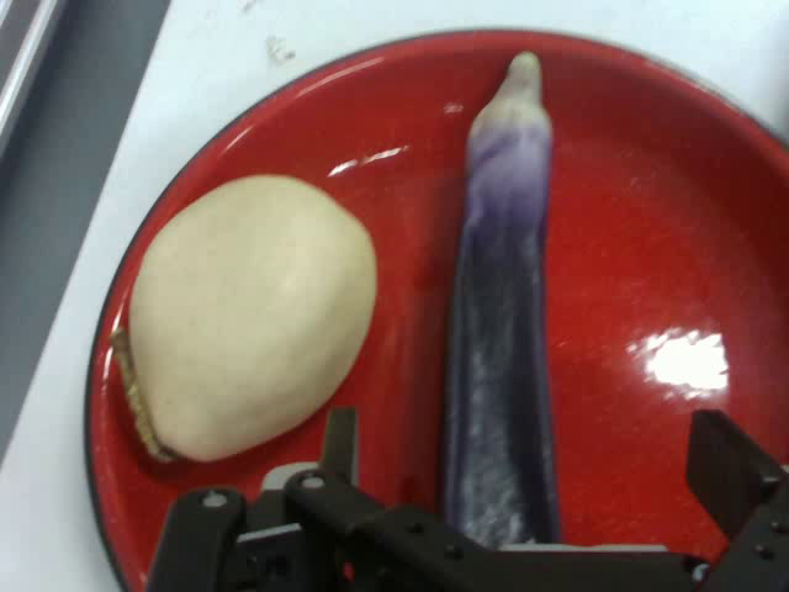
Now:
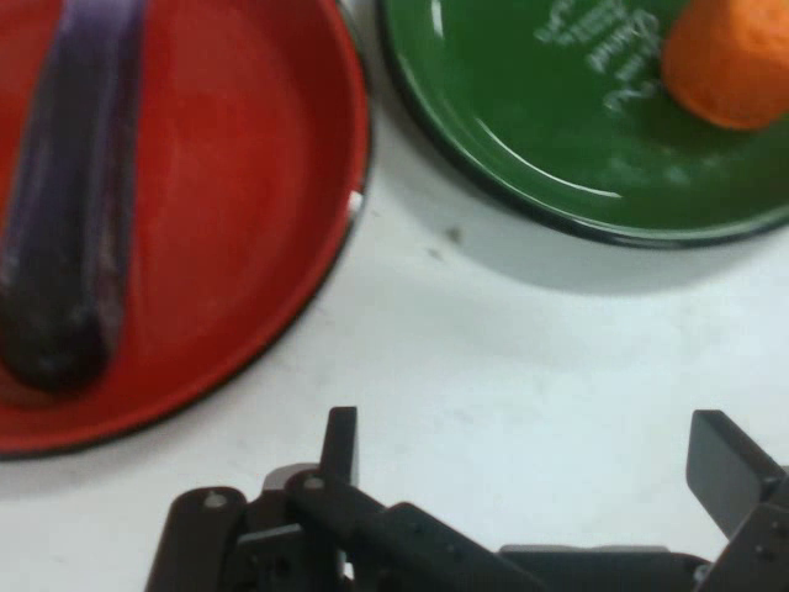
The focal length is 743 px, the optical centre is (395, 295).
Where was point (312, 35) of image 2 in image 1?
[771, 214]
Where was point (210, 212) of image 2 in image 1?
[643, 432]
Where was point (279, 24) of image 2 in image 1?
[712, 199]
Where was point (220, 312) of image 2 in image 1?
hidden
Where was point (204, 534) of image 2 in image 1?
on the gripper
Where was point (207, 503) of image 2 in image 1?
on the gripper
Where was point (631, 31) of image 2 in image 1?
out of view
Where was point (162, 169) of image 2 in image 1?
[575, 377]
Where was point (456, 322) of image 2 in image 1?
out of view
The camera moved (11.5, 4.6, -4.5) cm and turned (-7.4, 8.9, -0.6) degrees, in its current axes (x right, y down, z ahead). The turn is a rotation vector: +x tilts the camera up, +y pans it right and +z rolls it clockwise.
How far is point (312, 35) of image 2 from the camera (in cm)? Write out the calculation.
Match in image 1: (771, 214)
Lens distortion: small
Corrected for the turn = (771, 214) rotated by (7.4, -8.9, 0.6) degrees = (643, 126)
Shift in x = 643 - 312 = 331 px
Pixels from centre = 643 - 395 = 248 px
Depth = (focal length * move right - pixels from centre * move ahead) / shift = (743 * 11.5 - 248 * (-4.5)) / 331 = (8544.5 - (-1116)) / 331 = 9660.5 / 331 = 29.2 cm
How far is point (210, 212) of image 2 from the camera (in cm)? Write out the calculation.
Match in image 1: (643, 432)
Lens distortion: small
Corrected for the turn = (643, 432) rotated by (7.4, -8.9, 0.6) degrees = (516, 333)
Shift in x = 516 - 210 = 306 px
Pixels from centre = 516 - 395 = 121 px
Depth = (focal length * move right - pixels from centre * move ahead) / shift = (743 * 11.5 - 121 * (-4.5)) / 306 = (8544.5 - (-544.5)) / 306 = 9089 / 306 = 29.7 cm
